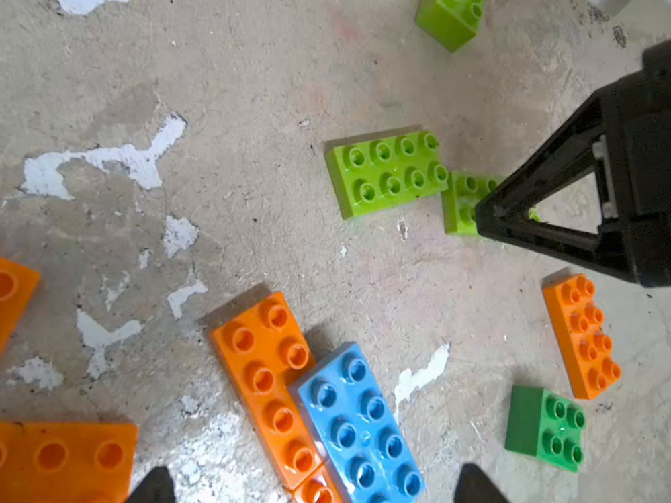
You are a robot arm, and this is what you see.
> If y counts upward from the bottom of the image, does max(y of the lime green brick at column 449, row 15, y of the blue brick at column 363, row 448) equal the y of the lime green brick at column 449, row 15?
yes
> If this photo were flipped top to bottom, which half would the lime green brick at column 449, row 15 appear in, right or left?
right
> Suppose a robot drags the lime green brick at column 449, row 15 a little to the right. Relative to the image, is that toward the centre or away from the centre?
away from the centre
